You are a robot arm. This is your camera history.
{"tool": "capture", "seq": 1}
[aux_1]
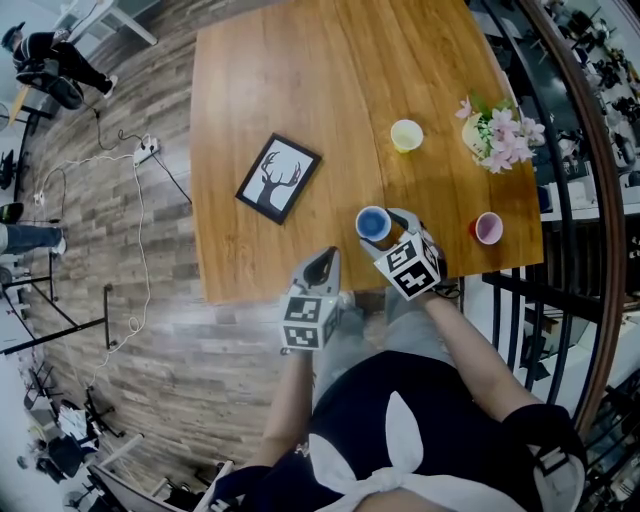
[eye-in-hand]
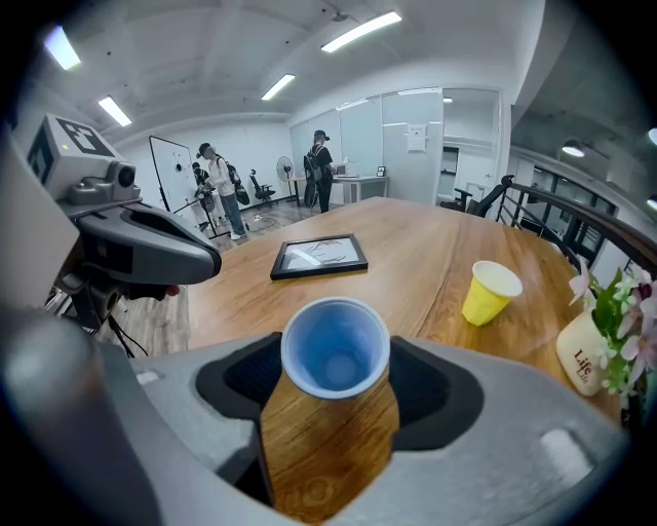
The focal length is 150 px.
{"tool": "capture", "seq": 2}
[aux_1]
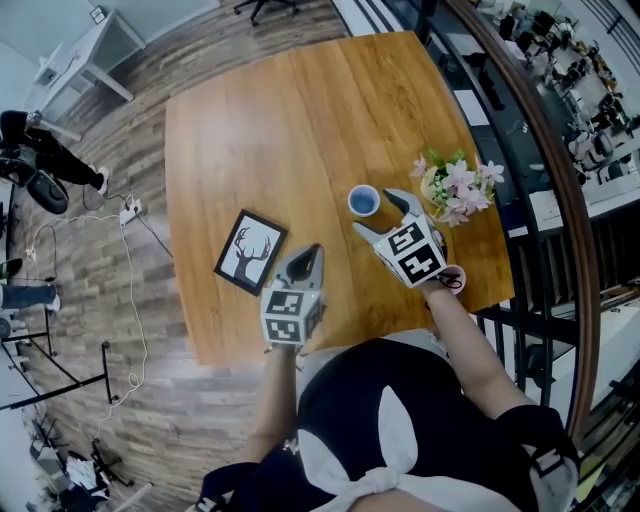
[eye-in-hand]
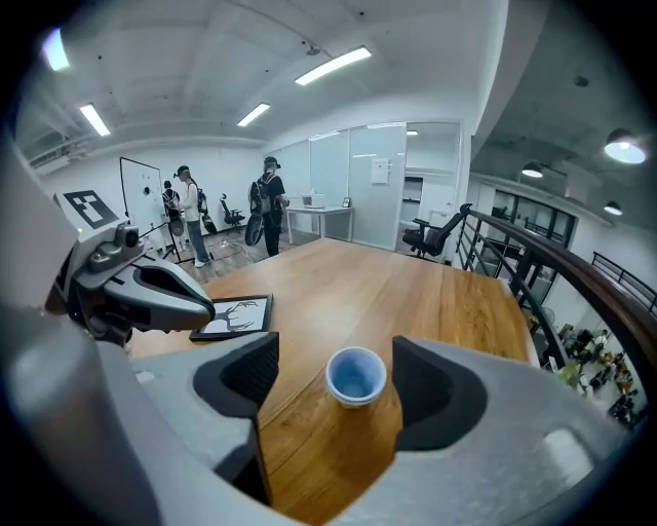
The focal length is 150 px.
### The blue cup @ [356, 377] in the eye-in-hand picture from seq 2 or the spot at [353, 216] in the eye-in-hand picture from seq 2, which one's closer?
blue cup @ [356, 377] in the eye-in-hand picture from seq 2

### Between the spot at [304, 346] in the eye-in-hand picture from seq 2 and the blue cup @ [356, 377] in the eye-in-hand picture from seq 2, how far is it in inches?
5.5

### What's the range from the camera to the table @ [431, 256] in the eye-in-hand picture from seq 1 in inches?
13.2

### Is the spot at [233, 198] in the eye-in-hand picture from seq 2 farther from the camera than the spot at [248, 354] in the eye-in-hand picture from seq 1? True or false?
True.

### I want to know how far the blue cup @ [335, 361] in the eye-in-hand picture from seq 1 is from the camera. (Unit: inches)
4.6

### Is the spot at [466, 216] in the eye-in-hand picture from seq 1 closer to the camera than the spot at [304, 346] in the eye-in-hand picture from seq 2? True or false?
False.

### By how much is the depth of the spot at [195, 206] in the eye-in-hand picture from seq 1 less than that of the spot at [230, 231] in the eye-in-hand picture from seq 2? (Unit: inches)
48.6

